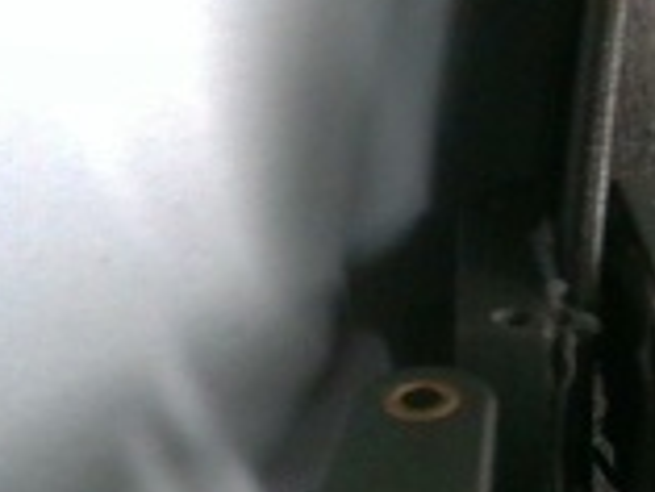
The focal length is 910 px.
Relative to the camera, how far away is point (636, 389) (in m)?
0.08

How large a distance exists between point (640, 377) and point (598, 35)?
3.7 cm

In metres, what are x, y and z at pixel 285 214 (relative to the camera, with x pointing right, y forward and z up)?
(-0.004, 0.098, 0.003)

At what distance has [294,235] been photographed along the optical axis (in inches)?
3.91

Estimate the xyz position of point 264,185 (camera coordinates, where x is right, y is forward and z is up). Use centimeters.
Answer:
(-0.6, 9.3, 0.6)

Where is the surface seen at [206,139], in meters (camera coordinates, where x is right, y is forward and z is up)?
(-0.011, 0.085, 0.010)

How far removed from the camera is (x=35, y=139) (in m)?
0.07

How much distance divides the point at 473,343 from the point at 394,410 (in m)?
0.01

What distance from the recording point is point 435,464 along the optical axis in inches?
2.50

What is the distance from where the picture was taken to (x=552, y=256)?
9.2 cm

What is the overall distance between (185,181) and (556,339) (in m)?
0.04

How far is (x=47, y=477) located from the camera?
81 mm

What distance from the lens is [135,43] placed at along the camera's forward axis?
7.6 cm

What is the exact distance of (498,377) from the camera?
77 mm

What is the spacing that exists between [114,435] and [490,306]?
0.04m

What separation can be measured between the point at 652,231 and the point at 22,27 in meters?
0.06

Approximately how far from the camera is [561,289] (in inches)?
3.33

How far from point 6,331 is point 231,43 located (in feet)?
0.10
